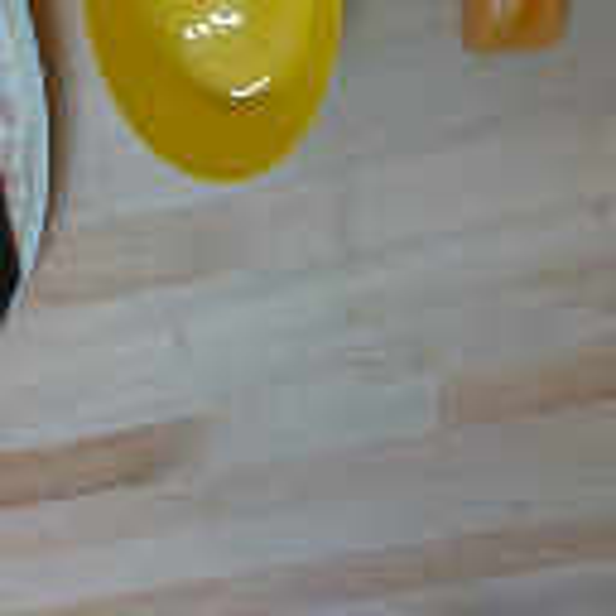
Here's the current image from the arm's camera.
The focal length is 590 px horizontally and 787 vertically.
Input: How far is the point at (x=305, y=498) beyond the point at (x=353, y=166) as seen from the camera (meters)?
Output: around 0.087 m
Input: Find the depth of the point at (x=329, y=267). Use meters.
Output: around 0.360 m
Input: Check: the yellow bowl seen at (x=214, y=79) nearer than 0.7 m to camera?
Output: yes
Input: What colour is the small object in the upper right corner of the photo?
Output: Orange.
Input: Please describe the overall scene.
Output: A wooden surface made of pale, light brown strips fills most of the view. A shiny yellow bowl and a small orange object lie along the top edge. At the left edge, part of a light-coloured plate with a floral pattern is visible, with something dark over it.
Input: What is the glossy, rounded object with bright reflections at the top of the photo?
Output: A bowl.
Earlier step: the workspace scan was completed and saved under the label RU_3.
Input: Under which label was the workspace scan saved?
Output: RU_3.
